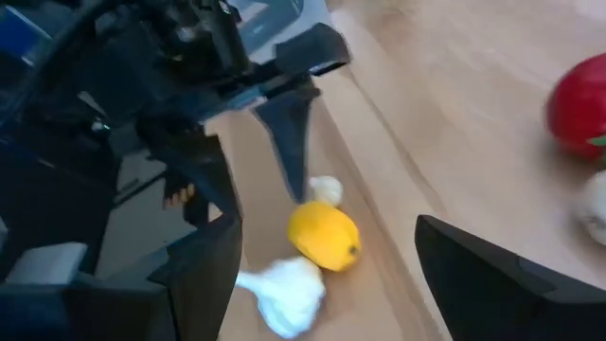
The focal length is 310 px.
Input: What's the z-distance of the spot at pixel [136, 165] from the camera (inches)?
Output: About 99.5 inches.
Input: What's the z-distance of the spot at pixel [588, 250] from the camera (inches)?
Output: About 7.3 inches.
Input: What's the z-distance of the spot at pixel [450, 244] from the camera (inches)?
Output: About 3.4 inches.
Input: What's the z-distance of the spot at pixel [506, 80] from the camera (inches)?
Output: About 10.7 inches.
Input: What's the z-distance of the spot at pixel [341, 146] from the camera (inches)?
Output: About 12.9 inches.
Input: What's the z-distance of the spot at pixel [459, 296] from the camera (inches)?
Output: About 3.3 inches.
